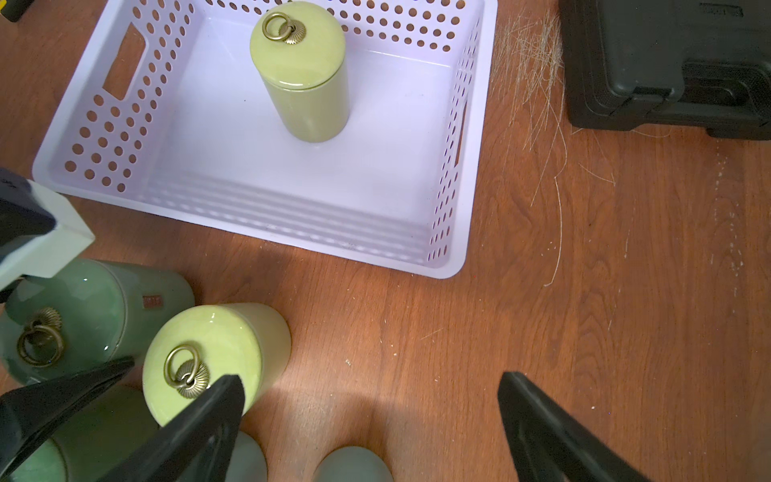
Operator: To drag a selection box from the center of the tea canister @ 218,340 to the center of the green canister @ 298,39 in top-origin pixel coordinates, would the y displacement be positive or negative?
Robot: Negative
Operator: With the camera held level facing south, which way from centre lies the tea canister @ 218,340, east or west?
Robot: East
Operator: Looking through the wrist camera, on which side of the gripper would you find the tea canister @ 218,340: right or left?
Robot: Left
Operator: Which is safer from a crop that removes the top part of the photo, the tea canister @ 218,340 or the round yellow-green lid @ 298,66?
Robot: The tea canister
